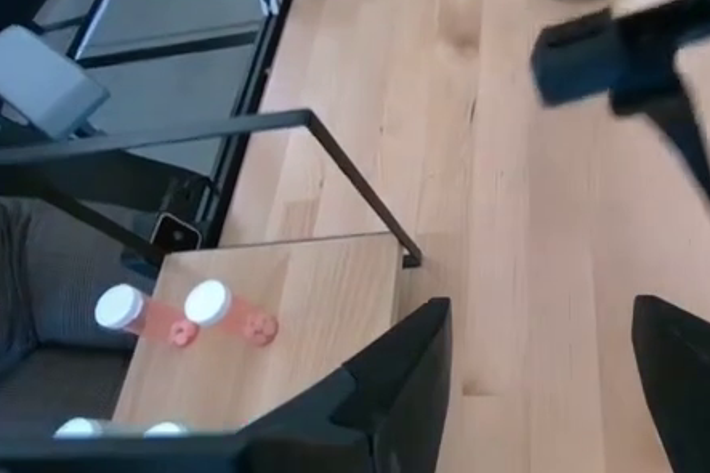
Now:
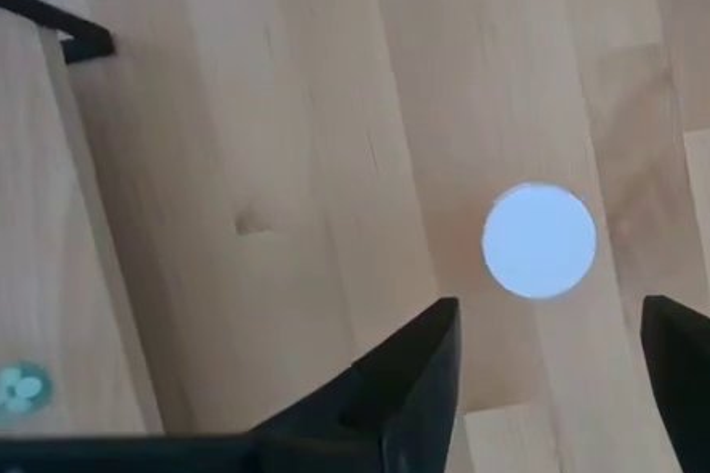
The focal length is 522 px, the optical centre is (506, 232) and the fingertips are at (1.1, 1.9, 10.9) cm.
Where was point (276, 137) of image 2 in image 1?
[505, 332]
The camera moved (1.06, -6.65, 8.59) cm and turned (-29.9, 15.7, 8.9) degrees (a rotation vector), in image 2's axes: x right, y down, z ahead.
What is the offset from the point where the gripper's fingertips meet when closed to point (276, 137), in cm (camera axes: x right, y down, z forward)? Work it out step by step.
In image 1: (505, 332)
Lens distortion: small
Corrected for the turn = (505, 332) rotated by (29.9, -15.7, -8.9) degrees = (347, 61)
Shift in y = 61 - 137 = -76 px
Pixels from centre = 61 - 232 = -171 px
Depth = (focal length * move down - pixels from centre * move ahead) / shift = (522 * (-6.65) - (-171) * 8.59) / (-76) = (-3471.3 - (-1468.89)) / (-76) = -2002.41 / (-76) = 26.3 cm
Right of the camera = (x - centre x) * depth / focal length = (276 - 506) * 26.3 / 522 = -11.6 cm
Down from the camera = (y - centre y) * depth / focal length = (137 - 232) * 26.3 / 522 = -4.8 cm
From the fingertips = (right, down, depth) - fingertips = (-11.6, -4.8, 26.3) - (1.1, 1.9, 10.9) = (-12.7, -6.7, 15.4) cm
Between the fingers? no
